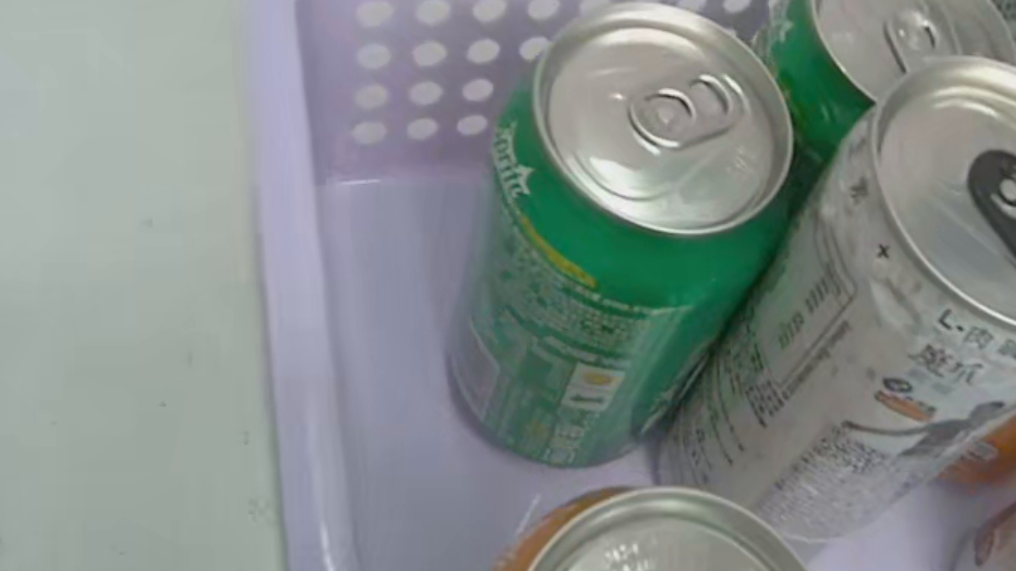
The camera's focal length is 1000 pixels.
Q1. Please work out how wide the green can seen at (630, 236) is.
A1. 0.058 meters

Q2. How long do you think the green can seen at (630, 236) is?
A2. I'd guess 0.115 meters.

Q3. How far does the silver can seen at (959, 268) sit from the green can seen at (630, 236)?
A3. Just about 0.061 meters.

